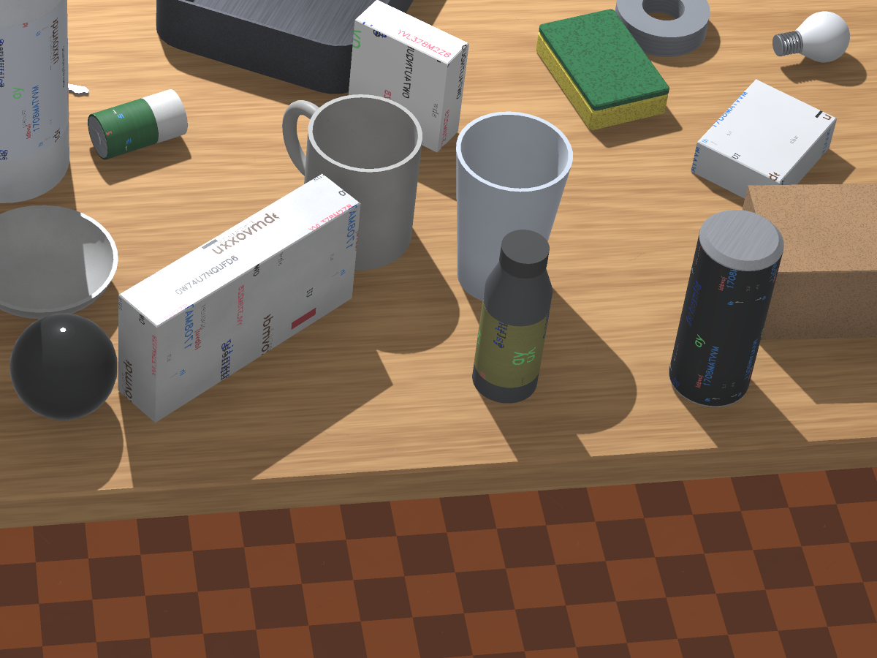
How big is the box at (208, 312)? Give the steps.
True size ≈ 18.3 cm
Edge pixels: (118, 370), (359, 218)
Size in the image = √((359 - 118)² + (370 - 218)²) = 285 px
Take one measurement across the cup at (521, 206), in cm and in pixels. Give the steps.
True size ≈ 6.6 cm
Edge pixels: (457, 206), (558, 206)
Size in the image = 558 - 457 = 101 px
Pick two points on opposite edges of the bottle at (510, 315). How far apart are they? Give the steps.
True size ≈ 4.2 cm
Edge pixels: (481, 311), (547, 321)
Size in the image = √((547 - 481)² + (321 - 311)²) = 67 px
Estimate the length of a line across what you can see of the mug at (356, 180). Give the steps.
True size ≈ 11.6 cm
Edge pixels: (348, 96), (366, 269)
Size in the image = √((366 - 348)² + (269 - 96)²) = 174 px
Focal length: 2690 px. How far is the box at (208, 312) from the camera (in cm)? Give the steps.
Distance from the camera = focal length · true size / size in the image = 2690 · 18.3 / 285 = 172.7 cm
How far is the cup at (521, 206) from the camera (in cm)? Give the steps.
Distance from the camera = focal length · true size / size in the image = 2690 · 6.6 / 101 = 175.8 cm
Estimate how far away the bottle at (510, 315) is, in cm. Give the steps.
Distance from the camera = focal length · true size / size in the image = 2690 · 4.2 / 67 = 168.6 cm
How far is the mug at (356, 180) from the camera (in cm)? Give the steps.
Distance from the camera = focal length · true size / size in the image = 2690 · 11.6 / 174 = 179.3 cm
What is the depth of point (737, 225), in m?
1.67
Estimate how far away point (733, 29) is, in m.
2.01
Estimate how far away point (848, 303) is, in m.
1.77
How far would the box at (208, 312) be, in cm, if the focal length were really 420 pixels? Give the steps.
Distance from the camera = focal length · true size / size in the image = 420 · 18.3 / 285 = 27.0 cm
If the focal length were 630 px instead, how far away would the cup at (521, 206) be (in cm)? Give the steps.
Distance from the camera = focal length · true size / size in the image = 630 · 6.6 / 101 = 41.2 cm
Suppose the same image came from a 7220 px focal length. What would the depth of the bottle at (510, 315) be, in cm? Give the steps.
Distance from the camera = focal length · true size / size in the image = 7220 · 4.2 / 67 = 452.6 cm
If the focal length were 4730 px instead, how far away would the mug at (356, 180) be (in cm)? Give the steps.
Distance from the camera = focal length · true size / size in the image = 4730 · 11.6 / 174 = 315.3 cm
